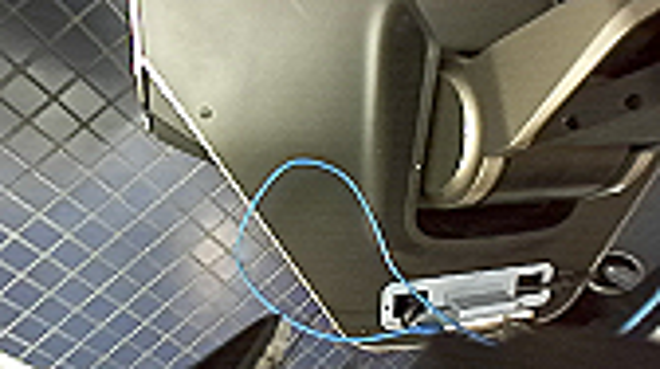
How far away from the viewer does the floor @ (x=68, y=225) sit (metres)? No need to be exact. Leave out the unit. 0.58
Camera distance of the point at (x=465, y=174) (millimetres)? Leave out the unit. 263
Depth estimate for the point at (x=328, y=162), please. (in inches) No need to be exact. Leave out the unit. 12
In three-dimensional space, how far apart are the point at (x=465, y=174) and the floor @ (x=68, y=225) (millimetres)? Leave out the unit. 617
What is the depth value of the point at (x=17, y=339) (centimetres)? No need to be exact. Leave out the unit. 62
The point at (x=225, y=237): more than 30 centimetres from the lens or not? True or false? True
